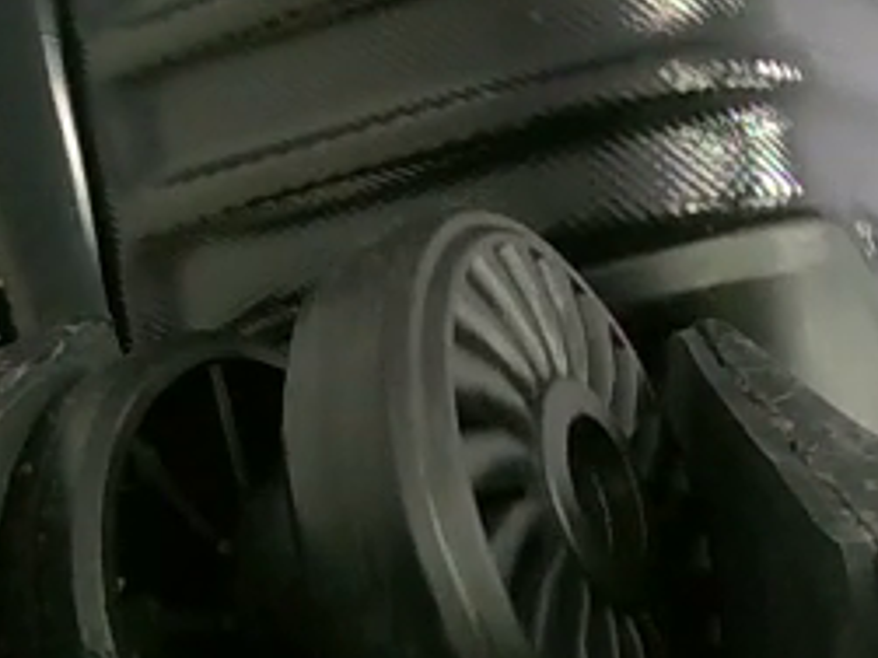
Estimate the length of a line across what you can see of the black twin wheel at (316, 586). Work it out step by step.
Real size ~ 5.8 cm
Endpoints: (2, 653), (676, 511)
Size in the image = sqrt((676 - 2)**2 + (653 - 511)**2) = 689 px
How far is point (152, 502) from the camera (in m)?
0.107
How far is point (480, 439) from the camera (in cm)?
10.3
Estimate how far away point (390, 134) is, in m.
0.170
